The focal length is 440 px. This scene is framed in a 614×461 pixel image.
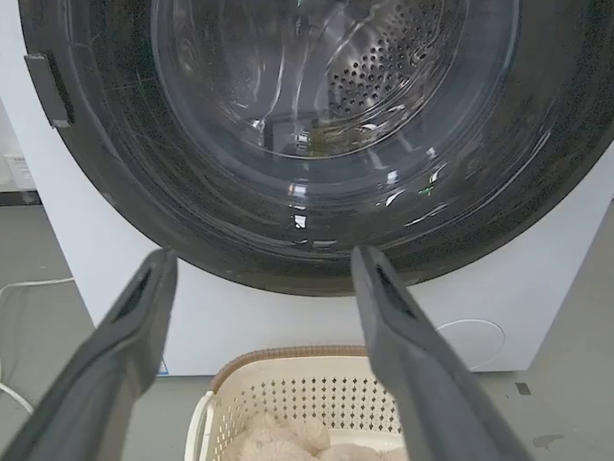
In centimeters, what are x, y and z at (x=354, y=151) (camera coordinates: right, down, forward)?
(4.9, -8.3, 46.1)

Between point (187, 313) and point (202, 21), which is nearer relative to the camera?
point (202, 21)

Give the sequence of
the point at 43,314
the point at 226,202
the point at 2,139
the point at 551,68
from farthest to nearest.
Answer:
the point at 2,139 → the point at 43,314 → the point at 226,202 → the point at 551,68

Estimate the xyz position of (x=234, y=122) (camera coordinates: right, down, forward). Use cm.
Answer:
(-7.4, -10.9, 43.6)

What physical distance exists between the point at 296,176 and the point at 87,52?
0.227m

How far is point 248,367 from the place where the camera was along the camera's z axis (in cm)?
50.9

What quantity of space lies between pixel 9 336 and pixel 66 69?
2.008 ft

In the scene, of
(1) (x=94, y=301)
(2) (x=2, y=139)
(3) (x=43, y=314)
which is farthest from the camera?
(2) (x=2, y=139)

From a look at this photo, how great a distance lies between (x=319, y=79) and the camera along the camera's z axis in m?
0.427

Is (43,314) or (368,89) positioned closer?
(368,89)

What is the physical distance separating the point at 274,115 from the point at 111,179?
0.172 metres

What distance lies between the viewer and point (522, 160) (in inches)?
15.55

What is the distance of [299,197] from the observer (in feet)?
1.510

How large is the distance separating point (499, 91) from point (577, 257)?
0.232 m

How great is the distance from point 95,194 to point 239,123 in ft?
0.551

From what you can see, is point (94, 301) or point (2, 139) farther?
point (2, 139)

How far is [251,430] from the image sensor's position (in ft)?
1.649

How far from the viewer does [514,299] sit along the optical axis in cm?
55.1

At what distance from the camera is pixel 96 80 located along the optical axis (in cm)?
35.7

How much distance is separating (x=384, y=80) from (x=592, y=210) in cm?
26.1

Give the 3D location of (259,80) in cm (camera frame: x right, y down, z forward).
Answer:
(-4.7, -14.6, 42.2)

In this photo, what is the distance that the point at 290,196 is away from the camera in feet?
1.507

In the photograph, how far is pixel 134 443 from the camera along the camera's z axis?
0.576 m
